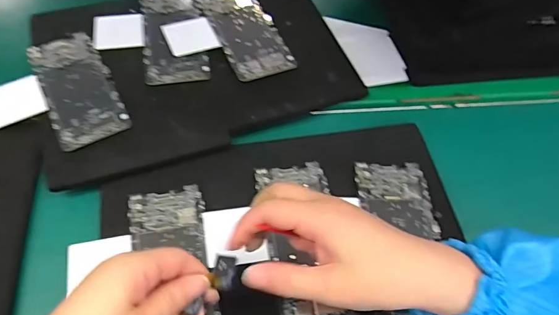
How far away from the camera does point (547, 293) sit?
0.829 ft

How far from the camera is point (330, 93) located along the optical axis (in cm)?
44.5

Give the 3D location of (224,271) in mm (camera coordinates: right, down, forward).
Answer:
(-38, 78, 262)

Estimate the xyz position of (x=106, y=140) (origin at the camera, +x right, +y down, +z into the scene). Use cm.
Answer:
(-17.9, -1.8, 39.0)

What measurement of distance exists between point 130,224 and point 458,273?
27.9cm

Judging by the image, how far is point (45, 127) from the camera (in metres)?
0.390

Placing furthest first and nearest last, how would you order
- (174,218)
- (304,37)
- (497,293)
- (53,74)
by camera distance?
1. (304,37)
2. (53,74)
3. (174,218)
4. (497,293)

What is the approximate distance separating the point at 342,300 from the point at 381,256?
0.035m

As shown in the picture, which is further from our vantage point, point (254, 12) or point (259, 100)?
point (254, 12)

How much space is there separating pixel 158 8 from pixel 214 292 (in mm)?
375

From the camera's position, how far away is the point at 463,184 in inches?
33.71

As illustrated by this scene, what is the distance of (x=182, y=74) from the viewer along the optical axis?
1.422ft

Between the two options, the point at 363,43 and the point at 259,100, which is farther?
the point at 363,43

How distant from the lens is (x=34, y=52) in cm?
42.9

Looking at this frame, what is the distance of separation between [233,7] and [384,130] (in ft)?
0.806

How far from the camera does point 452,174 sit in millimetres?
869

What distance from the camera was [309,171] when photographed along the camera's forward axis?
1.342ft

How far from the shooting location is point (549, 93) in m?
0.595

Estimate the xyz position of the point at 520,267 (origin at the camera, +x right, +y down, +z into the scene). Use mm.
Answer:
(152, 69, 257)

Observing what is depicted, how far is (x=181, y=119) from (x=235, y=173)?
0.082 m

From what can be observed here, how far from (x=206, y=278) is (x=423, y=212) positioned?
0.239m

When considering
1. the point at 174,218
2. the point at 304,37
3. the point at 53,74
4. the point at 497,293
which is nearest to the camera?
the point at 497,293

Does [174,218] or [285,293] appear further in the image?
[174,218]
